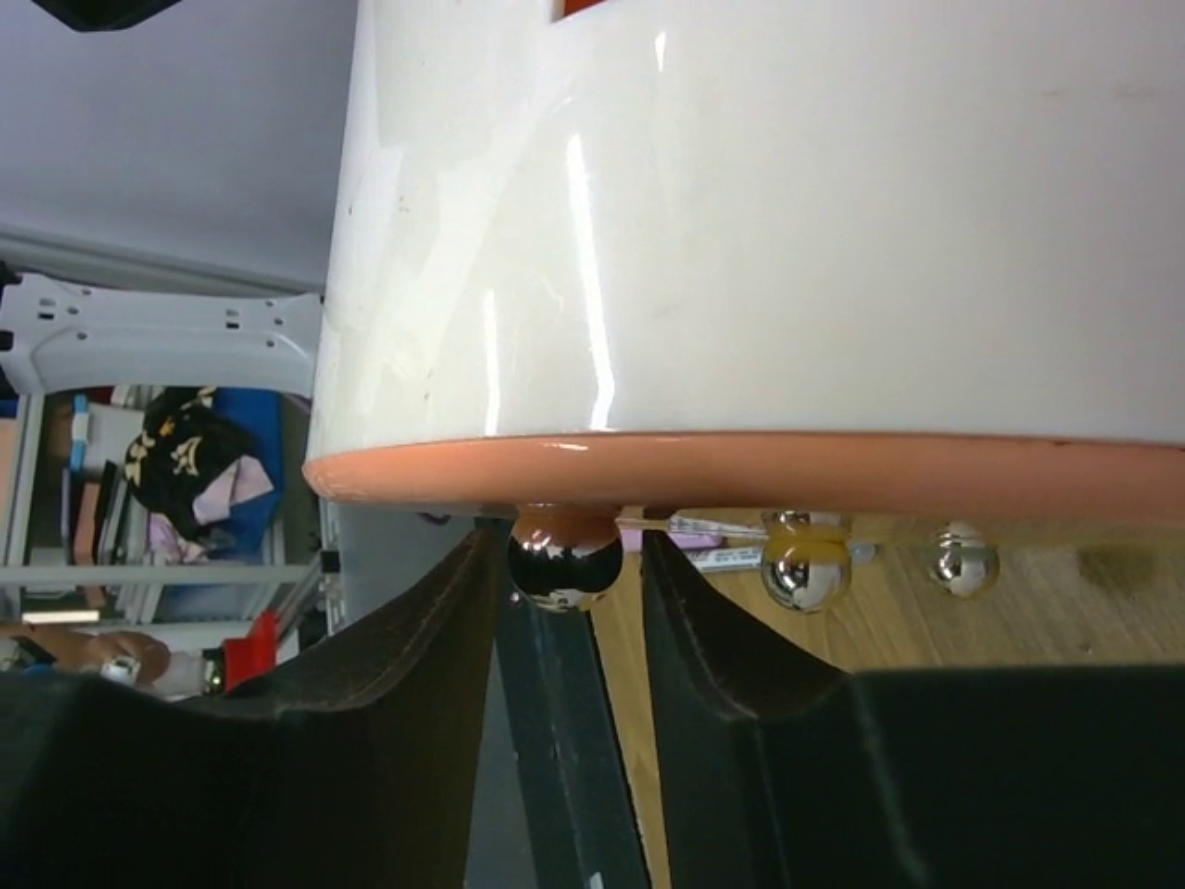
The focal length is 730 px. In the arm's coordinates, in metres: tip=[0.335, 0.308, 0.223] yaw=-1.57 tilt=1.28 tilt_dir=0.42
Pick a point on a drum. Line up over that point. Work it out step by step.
Drum: at (824, 267)
Going straight down, the gripper lands at: (567, 544)
Gap right in the image: about 0.083 m
Gap up in the image: about 0.022 m
Image right, in the arm's axes = (cos(yaw), sin(yaw)) = (cos(-1.57), sin(-1.57)) = (0.001, -1.000)
Image up, in the arm's axes = (-sin(yaw), cos(yaw)) = (1.000, 0.001)
Move = gap right * image right + gap up * image up = 0.083 * (0.001, -1.000) + 0.022 * (1.000, 0.001) = (0.022, -0.083) m
Target = tip + move = (0.335, 0.308) + (0.022, -0.083) = (0.357, 0.225) m
Length of the move = sqrt(0.022^2 + (-0.083)^2) = 0.086 m
Lined up already (within 0.02 m)? 0.086 >= 0.02, so no
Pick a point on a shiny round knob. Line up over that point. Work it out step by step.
Shiny round knob: at (565, 556)
Going straight down, the gripper lands at: (567, 544)
Gap right in the image: about 0.008 m
Gap up in the image: about -0.003 m
Image right, in the arm's axes = (cos(yaw), sin(yaw)) = (cos(-1.57), sin(-1.57)) = (0.001, -1.000)
Image up, in the arm's axes = (-sin(yaw), cos(yaw)) = (1.000, 0.001)
Move = gap right * image right + gap up * image up = 0.008 * (0.001, -1.000) + (-0.003) * (1.000, 0.001) = (-0.003, -0.008) m
Target = tip + move = (0.335, 0.308) + (-0.003, -0.008) = (0.332, 0.300) m
Length of the move = sqrt((-0.003)^2 + (-0.008)^2) = 0.009 m
Lined up already (within 0.02 m)? 0.009 < 0.02, so yes
